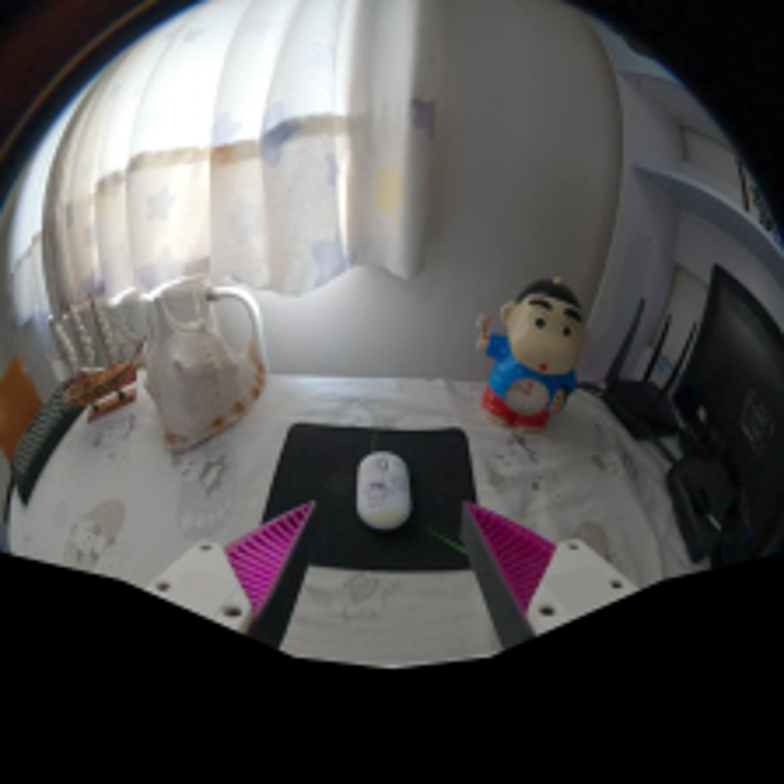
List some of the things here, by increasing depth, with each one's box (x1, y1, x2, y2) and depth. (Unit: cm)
1. white computer mouse: [357, 452, 413, 532]; 32.0 cm
2. white pitcher: [147, 280, 266, 452]; 33.8 cm
3. black mouse pad: [262, 424, 476, 570]; 37.2 cm
4. cartoon boy figurine: [476, 276, 588, 430]; 39.2 cm

